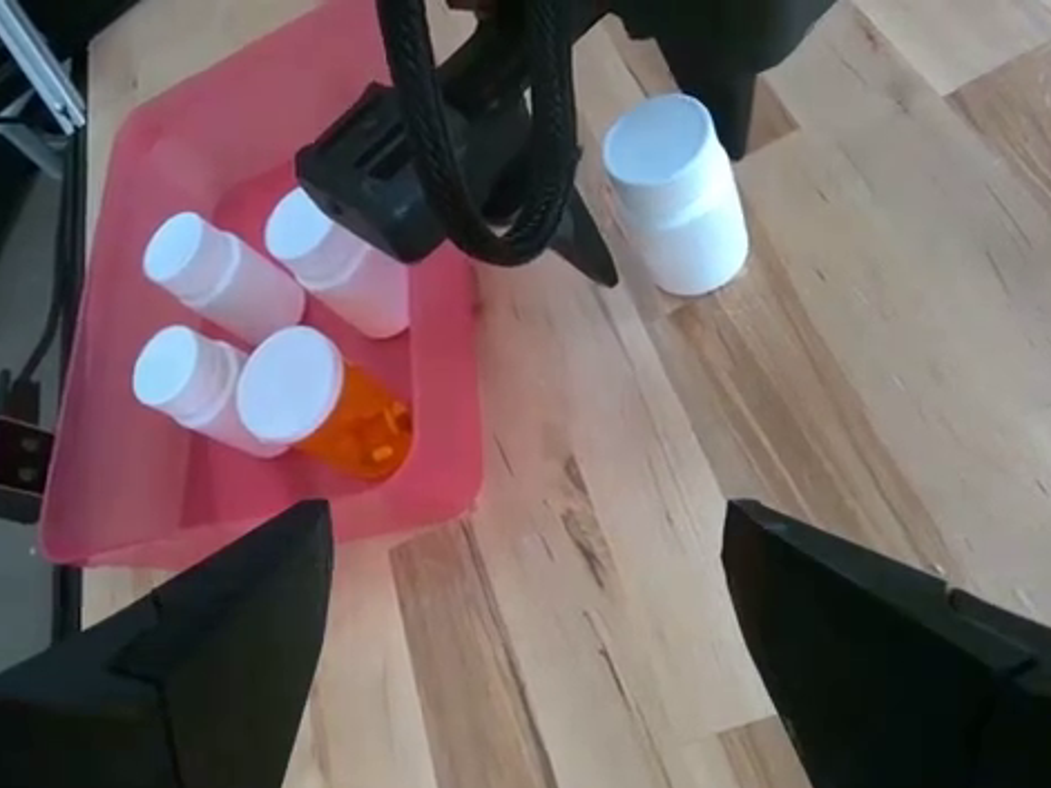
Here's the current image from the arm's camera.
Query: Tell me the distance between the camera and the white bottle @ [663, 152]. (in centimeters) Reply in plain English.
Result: About 22.6 cm from the camera.
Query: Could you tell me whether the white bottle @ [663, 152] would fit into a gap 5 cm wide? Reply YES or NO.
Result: YES
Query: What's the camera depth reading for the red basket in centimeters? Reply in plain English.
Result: Estimated at 35.4 cm.
